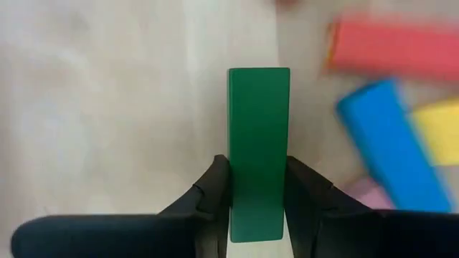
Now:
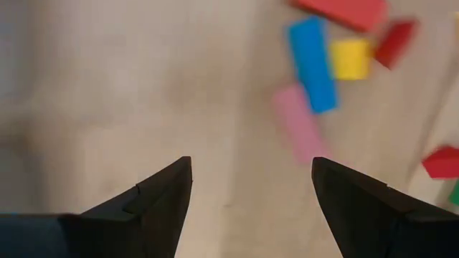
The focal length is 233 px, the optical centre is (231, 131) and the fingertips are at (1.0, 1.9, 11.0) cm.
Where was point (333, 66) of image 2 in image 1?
[426, 146]
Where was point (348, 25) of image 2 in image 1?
[434, 81]
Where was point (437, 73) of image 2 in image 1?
out of view
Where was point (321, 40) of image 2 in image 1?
[400, 109]
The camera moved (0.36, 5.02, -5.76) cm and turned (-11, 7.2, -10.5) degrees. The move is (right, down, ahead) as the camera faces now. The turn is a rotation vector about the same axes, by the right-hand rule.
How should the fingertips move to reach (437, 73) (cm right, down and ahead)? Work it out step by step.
In image 1: out of view, so can't triangulate
Depth by eye ~ 21.2 cm
Right of the camera ~ 19.0 cm
Down from the camera ~ -5.3 cm
Offset = (right, down, depth) - fingertips = (19.0, -5.3, 21.2) - (1.0, 1.9, 11.0) = (18.0, -7.2, 10.2) cm
If I closed now, would that point be between the fingertips? no
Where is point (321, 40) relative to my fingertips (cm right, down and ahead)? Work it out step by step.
In image 1: (400, 109)
Lens distortion: small
Corrected for the turn = (400, 109) rotated by (11, -7.2, 10.5) degrees = (367, 94)
Parallax in y = 94 - 40 = 54 px
Pixels from centre = 94 - 131 = -37 px
Depth = (focal length * move down - pixels from centre * move ahead) / parallax = (233 * 5.02 - (-37) * (-5.76)) / 54 = (1169.66 - 213.12) / 54 = 956.54 / 54 = 17.7 cm
Right of the camera = (x - centre x) * depth / focal length = (321 - 231) * 17.7 / 233 = 6.8 cm
Down from the camera = (y - centre y) * depth / focal length = (40 - 131) * 17.7 / 233 = -6.9 cm
Offset = (right, down, depth) - fingertips = (6.8, -6.9, 17.7) - (1.0, 1.9, 11.0) = (5.8, -8.8, 6.7) cm
If I closed now, would that point be between the fingertips? no
